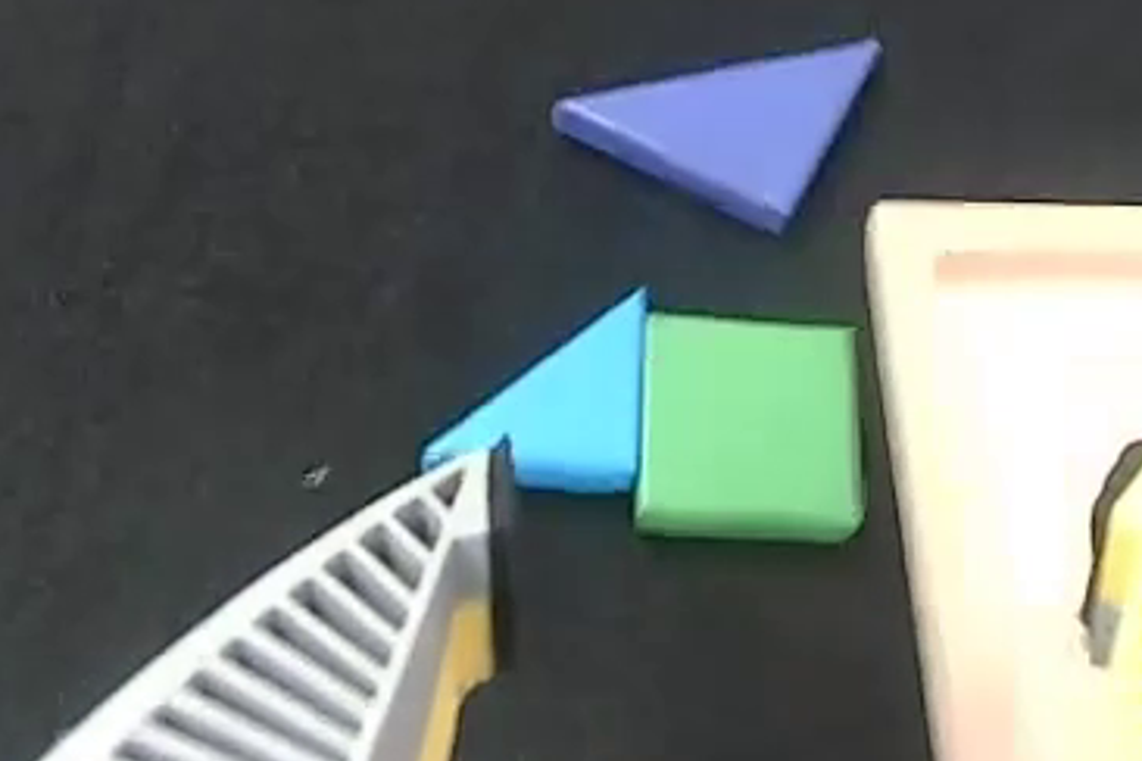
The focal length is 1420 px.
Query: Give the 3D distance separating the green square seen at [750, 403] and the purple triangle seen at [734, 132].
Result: 5.4 centimetres
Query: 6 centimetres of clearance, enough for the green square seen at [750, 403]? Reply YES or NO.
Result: YES
